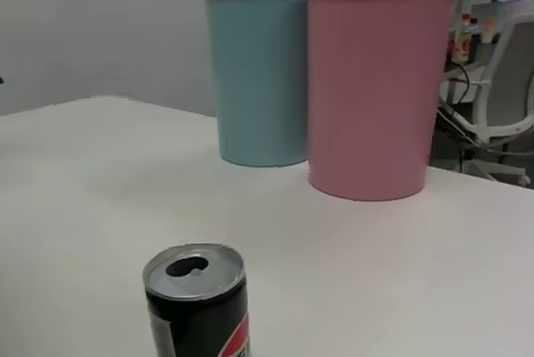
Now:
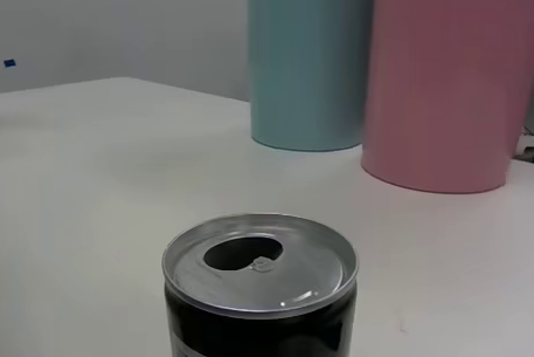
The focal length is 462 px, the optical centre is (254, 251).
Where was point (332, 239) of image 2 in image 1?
[235, 256]
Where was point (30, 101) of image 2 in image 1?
[24, 124]
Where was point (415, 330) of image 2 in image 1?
[325, 308]
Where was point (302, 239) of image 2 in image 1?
[219, 257]
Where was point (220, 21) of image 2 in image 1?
[195, 30]
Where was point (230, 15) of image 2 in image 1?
[205, 24]
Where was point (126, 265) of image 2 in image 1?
[120, 270]
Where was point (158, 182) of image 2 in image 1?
[141, 200]
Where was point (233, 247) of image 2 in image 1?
[181, 263]
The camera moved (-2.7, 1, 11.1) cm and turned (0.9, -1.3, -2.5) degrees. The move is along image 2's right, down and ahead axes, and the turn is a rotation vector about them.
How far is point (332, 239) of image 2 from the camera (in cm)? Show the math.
Match in image 1: (235, 256)
Lens distortion: small
Corrected for the turn = (235, 256) rotated by (-0.9, 1.3, 2.5) degrees = (245, 263)
Shift in x = 245 - 332 = -87 px
Pixels from centre = 245 - 254 = -9 px
Depth = (focal length × move right - pixels from centre × move ahead) / shift = (462 × (-2.7) - (-9) × 11.1) / (-87) = (-1247.4 - (-99.9)) / (-87) = -1147.5 / (-87) = 13.2 cm
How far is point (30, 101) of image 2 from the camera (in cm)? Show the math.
Match in image 1: (24, 124)
Lens distortion: small
Corrected for the turn = (24, 124) rotated by (-0.9, 1.3, 2.5) degrees = (43, 124)
Shift in y = 124 - 101 = 23 px
Pixels from centre = 124 - 251 = -127 px
Depth = (focal length × move down - pixels from centre × move ahead) / shift = (462 × 1 - (-127) × 11.1) / 23 = (462 - (-1409.7)) / 23 = 1871.7 / 23 = 81.4 cm
